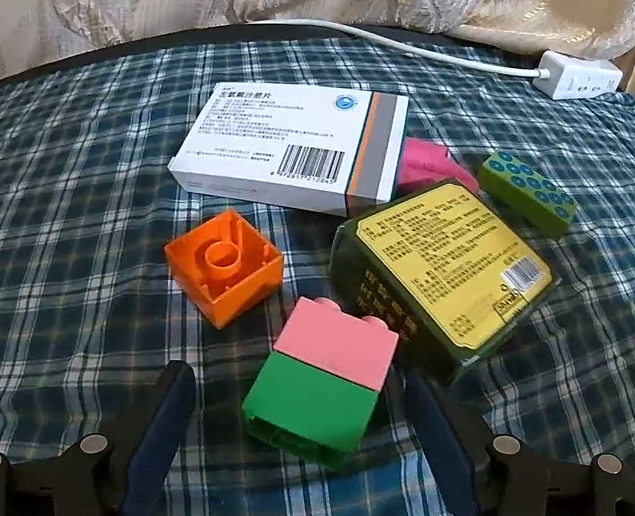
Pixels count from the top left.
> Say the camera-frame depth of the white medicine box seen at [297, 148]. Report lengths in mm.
About 161 millimetres.
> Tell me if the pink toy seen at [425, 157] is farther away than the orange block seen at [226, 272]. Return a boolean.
True
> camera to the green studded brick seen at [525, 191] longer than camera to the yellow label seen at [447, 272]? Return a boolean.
True
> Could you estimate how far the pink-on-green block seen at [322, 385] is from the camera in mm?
About 98 millimetres.
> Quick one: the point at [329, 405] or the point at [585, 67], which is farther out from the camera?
The point at [585, 67].
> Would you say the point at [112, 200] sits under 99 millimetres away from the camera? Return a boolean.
False
